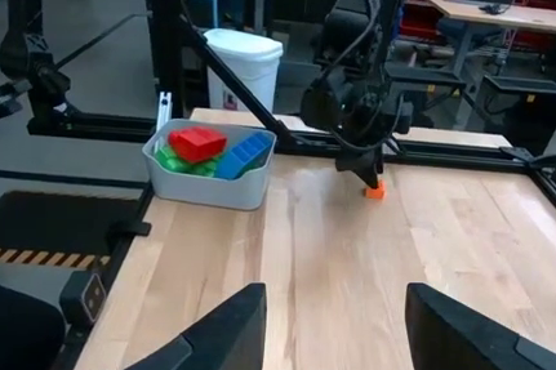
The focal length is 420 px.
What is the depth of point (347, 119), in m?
0.604
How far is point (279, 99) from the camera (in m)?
3.097
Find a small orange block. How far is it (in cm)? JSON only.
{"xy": [373, 192], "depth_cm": 73.2}
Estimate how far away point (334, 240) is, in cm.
63.6
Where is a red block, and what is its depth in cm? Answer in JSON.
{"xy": [198, 142], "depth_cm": 65.4}
